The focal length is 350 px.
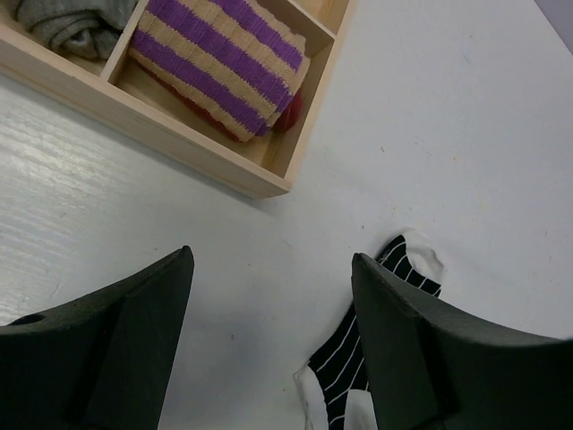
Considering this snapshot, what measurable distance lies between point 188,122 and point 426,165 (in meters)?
0.24

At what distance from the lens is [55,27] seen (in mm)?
165

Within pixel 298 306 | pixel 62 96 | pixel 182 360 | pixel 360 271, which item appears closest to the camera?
pixel 360 271

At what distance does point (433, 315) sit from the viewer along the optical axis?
82 mm

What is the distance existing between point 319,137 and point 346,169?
0.04 metres

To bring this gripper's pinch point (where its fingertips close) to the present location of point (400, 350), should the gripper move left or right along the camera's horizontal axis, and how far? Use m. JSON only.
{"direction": "right", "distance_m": 0.035}

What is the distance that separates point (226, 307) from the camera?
24.0 cm

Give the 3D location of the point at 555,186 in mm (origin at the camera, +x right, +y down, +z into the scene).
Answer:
(384, -43, 491)

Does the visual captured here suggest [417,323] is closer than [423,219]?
Yes

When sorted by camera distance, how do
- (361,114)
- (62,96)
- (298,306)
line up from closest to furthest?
(62,96) < (298,306) < (361,114)

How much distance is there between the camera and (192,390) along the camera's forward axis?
0.23 meters

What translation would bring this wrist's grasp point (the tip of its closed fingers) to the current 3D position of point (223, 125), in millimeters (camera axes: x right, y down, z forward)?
(-31, -73, 62)

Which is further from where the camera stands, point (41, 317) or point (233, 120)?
point (233, 120)

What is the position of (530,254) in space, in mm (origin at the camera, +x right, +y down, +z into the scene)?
(317, 49, 448)

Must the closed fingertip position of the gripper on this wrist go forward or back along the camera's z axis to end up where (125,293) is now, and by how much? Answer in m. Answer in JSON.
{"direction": "back", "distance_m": 0.055}

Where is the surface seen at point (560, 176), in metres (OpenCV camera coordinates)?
(0.399, -0.060, 0.501)

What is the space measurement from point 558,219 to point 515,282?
0.476 feet

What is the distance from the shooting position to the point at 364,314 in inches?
5.02

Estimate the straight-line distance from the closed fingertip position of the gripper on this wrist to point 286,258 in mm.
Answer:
117

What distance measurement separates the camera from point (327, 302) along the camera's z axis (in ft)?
0.93

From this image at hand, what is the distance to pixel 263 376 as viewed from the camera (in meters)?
0.25

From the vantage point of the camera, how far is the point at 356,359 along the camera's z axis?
0.942 feet

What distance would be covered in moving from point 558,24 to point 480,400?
2.139 feet

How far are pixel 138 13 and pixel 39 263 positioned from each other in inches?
5.51

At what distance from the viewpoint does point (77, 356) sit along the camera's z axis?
69 millimetres

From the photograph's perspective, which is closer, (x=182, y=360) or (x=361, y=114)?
(x=182, y=360)

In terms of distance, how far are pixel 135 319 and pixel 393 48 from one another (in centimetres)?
33.8
